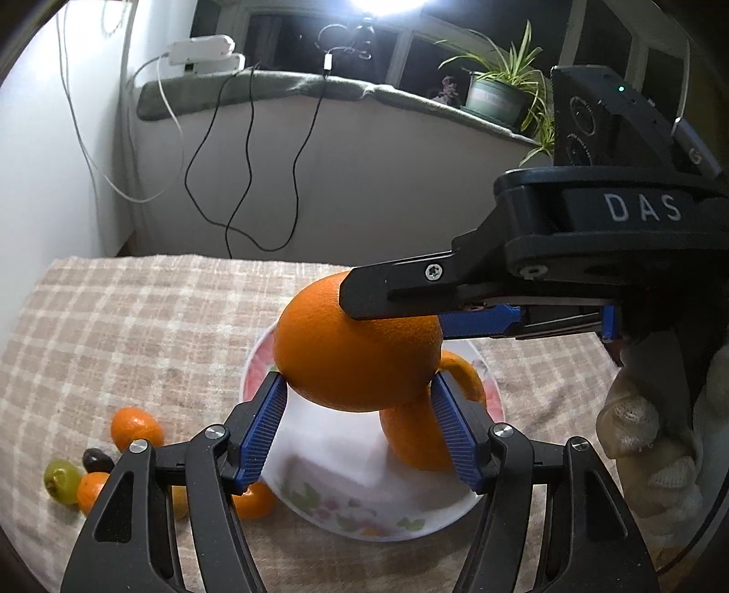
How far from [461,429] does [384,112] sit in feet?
1.647

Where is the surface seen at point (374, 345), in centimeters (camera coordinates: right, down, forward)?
(0.5, 1.5, 9.9)

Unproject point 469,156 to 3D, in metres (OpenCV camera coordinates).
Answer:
(0.225, -0.301, 0.487)

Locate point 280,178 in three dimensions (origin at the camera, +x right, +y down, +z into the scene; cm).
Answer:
(-14.3, -22.8, 46.3)

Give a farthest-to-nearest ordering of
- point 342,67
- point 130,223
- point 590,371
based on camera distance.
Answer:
point 342,67
point 130,223
point 590,371

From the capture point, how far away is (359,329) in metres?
0.100

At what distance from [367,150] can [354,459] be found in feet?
1.581

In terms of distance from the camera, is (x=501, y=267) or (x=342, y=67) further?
(x=342, y=67)

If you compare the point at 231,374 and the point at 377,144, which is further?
the point at 377,144

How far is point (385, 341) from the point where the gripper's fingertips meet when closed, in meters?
0.039

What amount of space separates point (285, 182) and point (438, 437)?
484 mm

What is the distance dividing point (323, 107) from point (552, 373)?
20.11 inches

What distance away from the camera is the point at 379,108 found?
404 millimetres

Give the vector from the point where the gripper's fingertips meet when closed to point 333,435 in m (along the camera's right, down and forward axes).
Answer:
(-0.016, 0.051, 0.038)

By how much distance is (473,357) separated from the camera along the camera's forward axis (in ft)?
0.674

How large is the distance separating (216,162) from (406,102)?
35.2cm

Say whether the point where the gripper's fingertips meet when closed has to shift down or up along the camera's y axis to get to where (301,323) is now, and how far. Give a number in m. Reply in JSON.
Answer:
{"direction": "up", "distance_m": 0.027}

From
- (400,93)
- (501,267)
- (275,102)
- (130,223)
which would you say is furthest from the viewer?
(130,223)

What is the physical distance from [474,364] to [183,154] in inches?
21.30

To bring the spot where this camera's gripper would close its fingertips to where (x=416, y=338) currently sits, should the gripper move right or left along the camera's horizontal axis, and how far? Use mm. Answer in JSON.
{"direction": "right", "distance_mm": 22}

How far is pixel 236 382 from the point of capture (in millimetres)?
184

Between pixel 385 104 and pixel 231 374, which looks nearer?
pixel 231 374

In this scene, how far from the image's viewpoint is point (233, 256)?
543 millimetres

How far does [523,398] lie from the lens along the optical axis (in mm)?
225

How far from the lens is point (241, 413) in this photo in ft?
0.278

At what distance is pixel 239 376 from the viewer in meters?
0.188

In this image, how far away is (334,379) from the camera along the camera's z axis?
10.3cm
